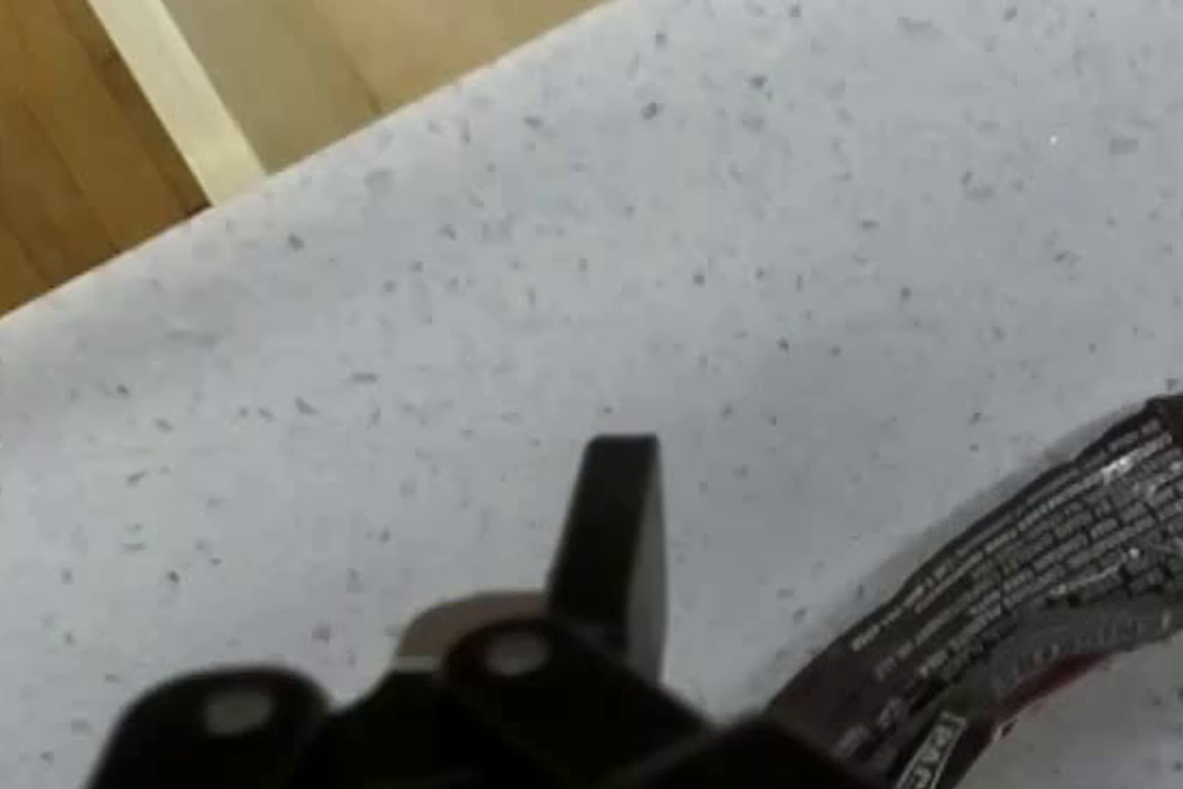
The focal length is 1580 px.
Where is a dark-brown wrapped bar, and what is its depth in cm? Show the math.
Position in the image: (1057, 587)
Edges: (981, 517), (1087, 671)
Size in pixels = sqrt((1087 - 981)^2 + (671 - 517)^2) = 187 px
Physical size ≈ 3.0 cm
Depth = focal length * physical size / size in pixels = 1580 * 3.0 / 187 = 25.3 cm
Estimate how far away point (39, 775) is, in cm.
26.1
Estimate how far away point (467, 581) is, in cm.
25.6
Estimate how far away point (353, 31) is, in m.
0.385
